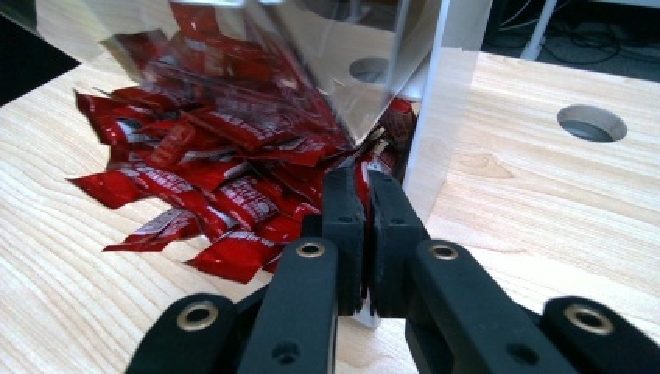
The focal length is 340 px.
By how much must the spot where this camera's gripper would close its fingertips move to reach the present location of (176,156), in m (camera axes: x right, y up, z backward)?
(-0.060, 0.017, -0.001)

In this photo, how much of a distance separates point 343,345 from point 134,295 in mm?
133

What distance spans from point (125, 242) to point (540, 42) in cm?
195.4

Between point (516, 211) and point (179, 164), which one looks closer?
point (179, 164)

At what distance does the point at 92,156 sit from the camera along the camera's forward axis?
30.2cm

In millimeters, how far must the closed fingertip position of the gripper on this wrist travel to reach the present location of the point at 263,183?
42

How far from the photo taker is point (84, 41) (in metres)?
0.11

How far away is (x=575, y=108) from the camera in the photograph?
0.30 metres

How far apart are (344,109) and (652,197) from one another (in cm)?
26.2

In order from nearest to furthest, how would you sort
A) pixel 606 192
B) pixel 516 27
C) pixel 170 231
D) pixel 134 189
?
pixel 170 231, pixel 134 189, pixel 606 192, pixel 516 27

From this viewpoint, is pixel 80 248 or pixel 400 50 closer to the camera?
pixel 400 50

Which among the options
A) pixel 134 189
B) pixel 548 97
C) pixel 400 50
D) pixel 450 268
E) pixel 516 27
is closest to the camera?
pixel 450 268

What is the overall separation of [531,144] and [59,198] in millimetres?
381

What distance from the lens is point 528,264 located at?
203mm

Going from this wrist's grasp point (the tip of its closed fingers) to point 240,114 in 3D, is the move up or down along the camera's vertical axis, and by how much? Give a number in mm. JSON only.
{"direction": "up", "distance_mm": 28}

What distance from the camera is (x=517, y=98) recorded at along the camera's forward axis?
0.31 metres

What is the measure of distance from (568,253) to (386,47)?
0.628 ft

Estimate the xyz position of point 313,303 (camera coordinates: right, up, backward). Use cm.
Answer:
(-0.3, -2.0, -5.8)

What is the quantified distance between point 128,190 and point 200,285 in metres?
0.09

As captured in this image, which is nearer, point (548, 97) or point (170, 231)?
point (170, 231)

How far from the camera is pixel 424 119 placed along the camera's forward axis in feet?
0.37

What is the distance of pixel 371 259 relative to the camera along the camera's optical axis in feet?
0.28

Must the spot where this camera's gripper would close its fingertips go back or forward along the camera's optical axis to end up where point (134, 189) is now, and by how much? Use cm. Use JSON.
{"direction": "forward", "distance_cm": 2.7}

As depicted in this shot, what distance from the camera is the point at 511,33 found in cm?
163.9

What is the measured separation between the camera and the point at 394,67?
0.321 ft

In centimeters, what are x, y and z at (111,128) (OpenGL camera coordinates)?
(-8.9, 2.4, -13.7)

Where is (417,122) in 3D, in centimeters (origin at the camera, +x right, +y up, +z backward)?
(3.0, 2.1, -11.3)
